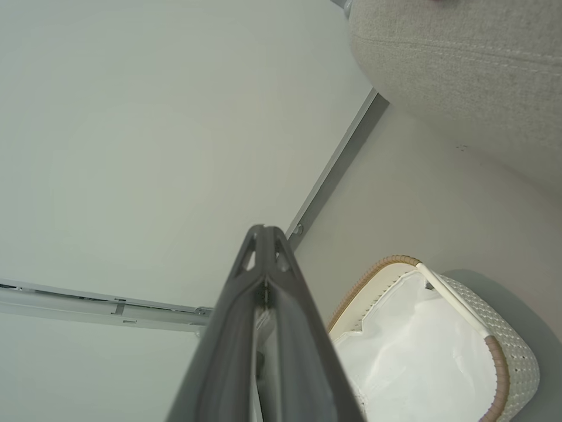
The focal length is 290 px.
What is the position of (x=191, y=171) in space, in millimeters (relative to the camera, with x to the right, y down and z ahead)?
(-234, -106, 751)

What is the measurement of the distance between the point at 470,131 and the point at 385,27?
5.50 inches

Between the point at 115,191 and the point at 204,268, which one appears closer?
the point at 115,191

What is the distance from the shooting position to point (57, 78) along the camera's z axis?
55.2 centimetres

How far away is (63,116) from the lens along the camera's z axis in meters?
0.59

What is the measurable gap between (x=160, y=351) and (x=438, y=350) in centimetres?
72.7

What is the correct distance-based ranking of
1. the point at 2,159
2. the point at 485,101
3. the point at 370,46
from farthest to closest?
the point at 2,159, the point at 370,46, the point at 485,101

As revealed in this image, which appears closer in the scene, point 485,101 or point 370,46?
point 485,101

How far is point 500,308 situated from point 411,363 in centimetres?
16.6

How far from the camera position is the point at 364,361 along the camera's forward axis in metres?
0.55

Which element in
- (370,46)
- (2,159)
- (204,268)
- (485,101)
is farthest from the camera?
(204,268)

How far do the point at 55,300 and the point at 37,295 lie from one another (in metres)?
0.05

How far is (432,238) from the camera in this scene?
0.58 m

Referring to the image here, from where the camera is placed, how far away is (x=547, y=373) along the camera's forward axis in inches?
14.73

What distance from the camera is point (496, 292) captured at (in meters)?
0.46

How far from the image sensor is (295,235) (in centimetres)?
100.9

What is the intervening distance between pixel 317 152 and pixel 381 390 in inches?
22.56

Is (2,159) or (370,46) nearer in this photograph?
(370,46)

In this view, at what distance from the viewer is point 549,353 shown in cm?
38.1

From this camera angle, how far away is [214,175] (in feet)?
2.53

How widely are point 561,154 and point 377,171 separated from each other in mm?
572

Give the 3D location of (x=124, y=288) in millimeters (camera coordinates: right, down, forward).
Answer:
(-520, 257, 907)

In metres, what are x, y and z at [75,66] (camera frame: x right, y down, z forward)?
(-0.412, -0.293, 0.557)
